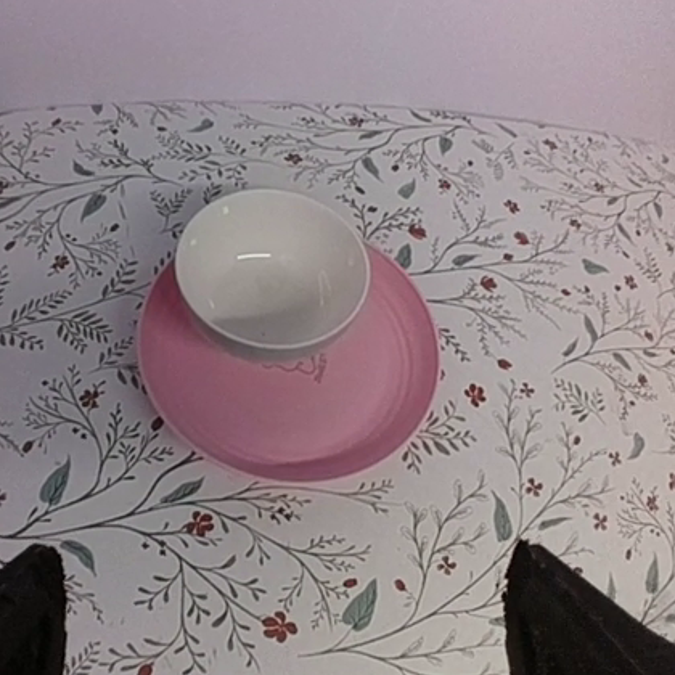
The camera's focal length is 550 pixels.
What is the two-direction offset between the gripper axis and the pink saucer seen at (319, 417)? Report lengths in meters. 0.021m to the right / 0.125m down.
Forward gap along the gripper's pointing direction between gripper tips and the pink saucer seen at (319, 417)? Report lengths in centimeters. 21.8cm.
